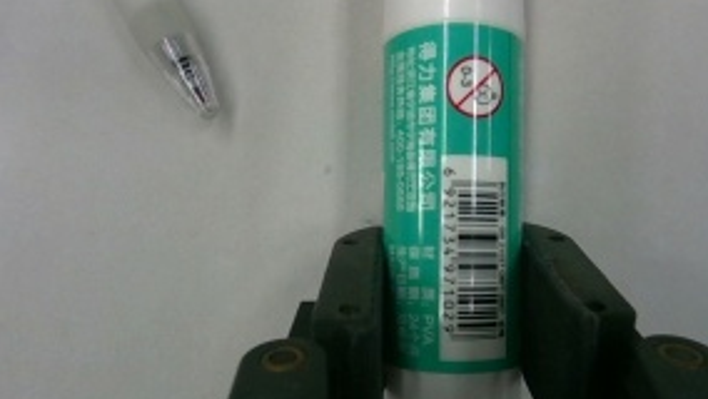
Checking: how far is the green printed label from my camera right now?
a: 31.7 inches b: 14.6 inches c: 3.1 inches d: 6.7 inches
c
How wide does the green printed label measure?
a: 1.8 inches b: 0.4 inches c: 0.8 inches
c
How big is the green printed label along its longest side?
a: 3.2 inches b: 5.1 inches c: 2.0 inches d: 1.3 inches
c
